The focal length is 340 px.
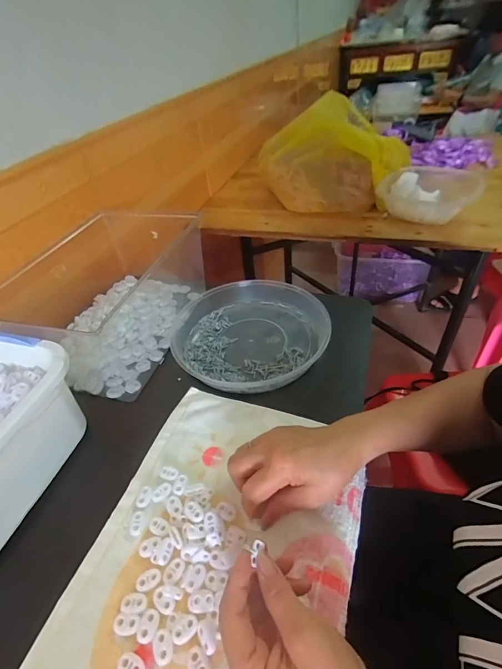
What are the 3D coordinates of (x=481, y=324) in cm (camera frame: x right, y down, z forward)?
(110.9, -5.0, 166.1)

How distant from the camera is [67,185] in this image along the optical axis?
56.2 cm

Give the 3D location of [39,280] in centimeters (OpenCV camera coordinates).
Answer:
(-36.7, -9.3, 59.8)

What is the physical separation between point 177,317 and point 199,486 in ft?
0.99

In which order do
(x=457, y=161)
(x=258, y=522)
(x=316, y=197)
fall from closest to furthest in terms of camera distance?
(x=258, y=522) → (x=316, y=197) → (x=457, y=161)

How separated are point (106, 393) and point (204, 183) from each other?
2.584 feet

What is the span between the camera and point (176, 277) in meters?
0.66

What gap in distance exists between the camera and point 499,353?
3.992ft

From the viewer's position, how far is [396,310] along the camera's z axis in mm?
1765

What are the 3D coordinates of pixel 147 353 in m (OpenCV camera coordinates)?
(-0.160, 0.029, 0.533)

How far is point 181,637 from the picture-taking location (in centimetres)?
27.8

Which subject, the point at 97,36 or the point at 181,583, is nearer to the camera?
the point at 181,583

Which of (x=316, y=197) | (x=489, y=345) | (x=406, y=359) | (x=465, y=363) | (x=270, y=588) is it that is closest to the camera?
(x=270, y=588)

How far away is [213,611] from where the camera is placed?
0.29m

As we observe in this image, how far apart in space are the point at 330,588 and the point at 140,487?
213 millimetres

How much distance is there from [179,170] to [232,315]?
24.58 inches

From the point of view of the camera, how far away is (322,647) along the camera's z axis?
8.63 inches

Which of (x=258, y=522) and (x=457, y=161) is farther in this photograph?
(x=457, y=161)

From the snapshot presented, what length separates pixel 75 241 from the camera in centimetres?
62.0

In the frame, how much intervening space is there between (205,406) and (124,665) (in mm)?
247

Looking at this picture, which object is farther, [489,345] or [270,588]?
[489,345]

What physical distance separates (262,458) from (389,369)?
140.5cm

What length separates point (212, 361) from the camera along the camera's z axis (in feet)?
1.68
